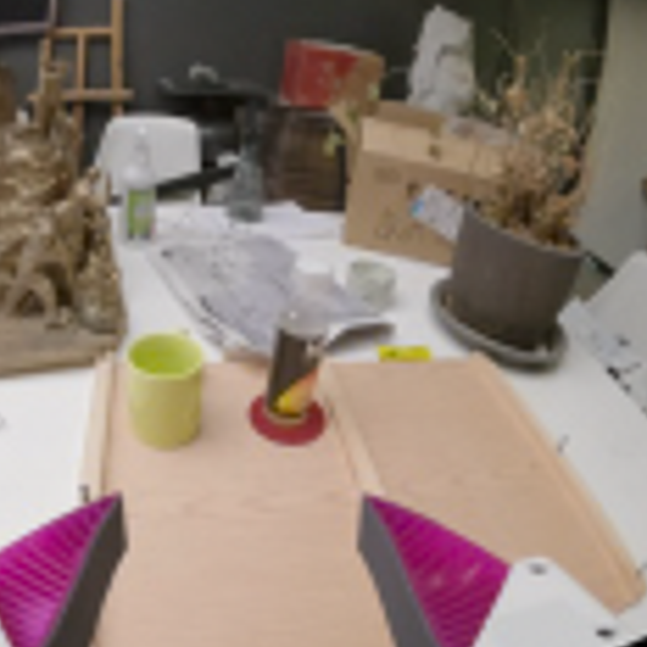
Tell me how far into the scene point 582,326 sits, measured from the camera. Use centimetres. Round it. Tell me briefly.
145 cm.
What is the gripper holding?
The gripper is open and isn't holding anything.
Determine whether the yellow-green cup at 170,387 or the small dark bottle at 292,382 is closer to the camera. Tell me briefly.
The yellow-green cup, it seems.
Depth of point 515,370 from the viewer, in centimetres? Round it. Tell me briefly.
Depth: 74 cm.
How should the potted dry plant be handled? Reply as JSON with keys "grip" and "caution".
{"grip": "hold the pot, not the stems", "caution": "keep it upright and avoid snapping the brittle stems"}
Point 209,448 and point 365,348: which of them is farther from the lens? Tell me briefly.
Point 365,348, it's more distant.
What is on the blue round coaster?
The coaster is red; a dark container with a yellow-orange patch is on it.
